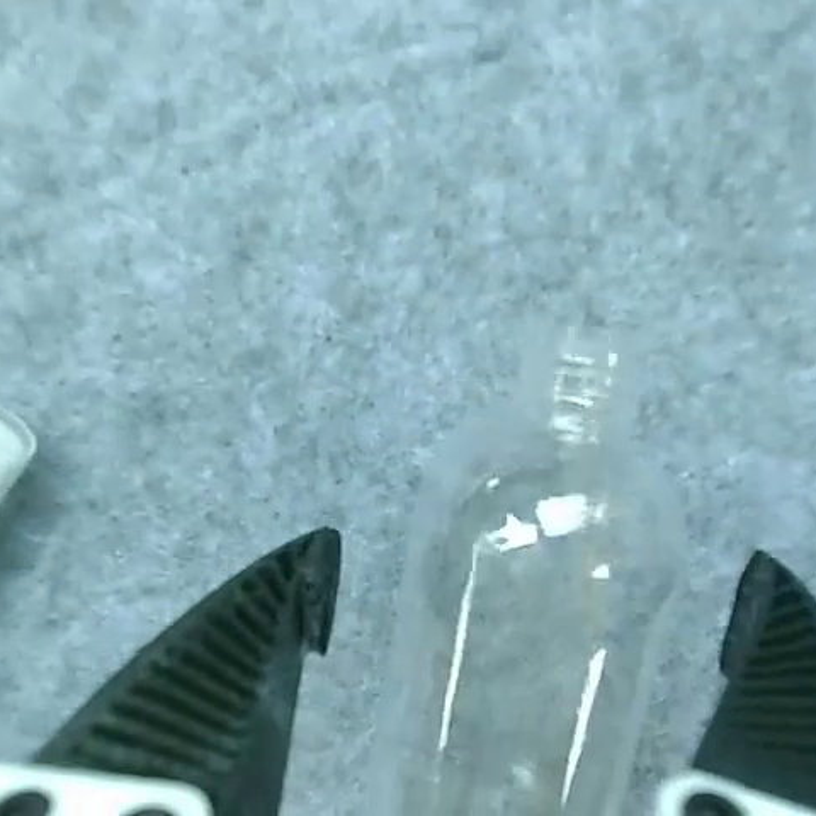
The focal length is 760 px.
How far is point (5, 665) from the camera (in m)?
0.14
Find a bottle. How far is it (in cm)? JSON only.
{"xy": [536, 590], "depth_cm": 14.5}
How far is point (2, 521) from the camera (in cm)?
13.8
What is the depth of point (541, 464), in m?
0.14
